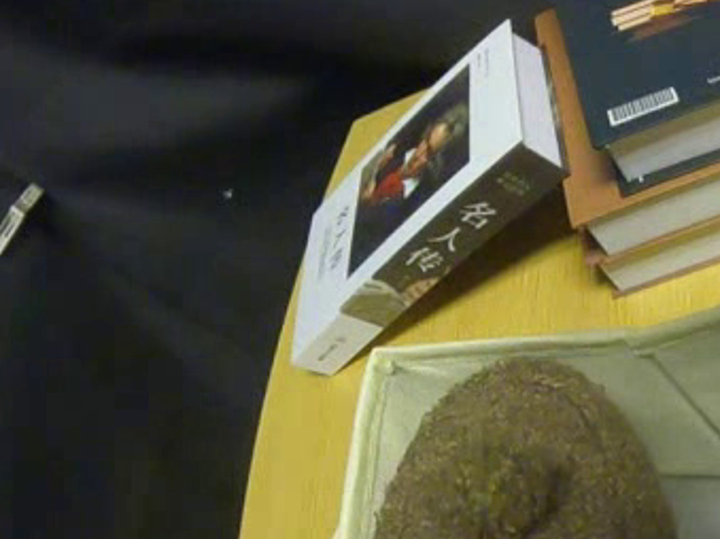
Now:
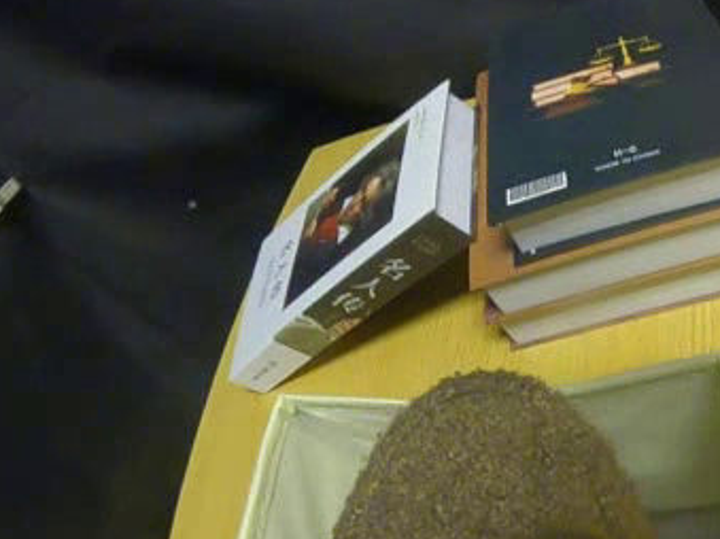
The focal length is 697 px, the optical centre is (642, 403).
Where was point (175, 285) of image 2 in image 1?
[219, 280]
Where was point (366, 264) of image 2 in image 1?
[442, 213]
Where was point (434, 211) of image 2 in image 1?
[520, 144]
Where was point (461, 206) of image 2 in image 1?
[549, 140]
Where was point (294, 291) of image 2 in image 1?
[358, 257]
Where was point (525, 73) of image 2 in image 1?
[599, 2]
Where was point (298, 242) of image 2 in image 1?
[356, 207]
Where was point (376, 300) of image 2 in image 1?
[457, 253]
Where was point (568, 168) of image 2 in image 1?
[675, 84]
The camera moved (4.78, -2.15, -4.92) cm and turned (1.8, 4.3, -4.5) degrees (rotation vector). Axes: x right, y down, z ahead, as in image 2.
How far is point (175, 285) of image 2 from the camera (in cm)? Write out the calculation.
Same point in image 1: (219, 280)
Lens distortion: too large to triangulate
Estimated depth ~ 83.6 cm
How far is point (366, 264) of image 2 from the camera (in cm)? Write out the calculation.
Same point in image 1: (442, 213)
Lens distortion: too large to triangulate
Estimated depth ~ 43.0 cm
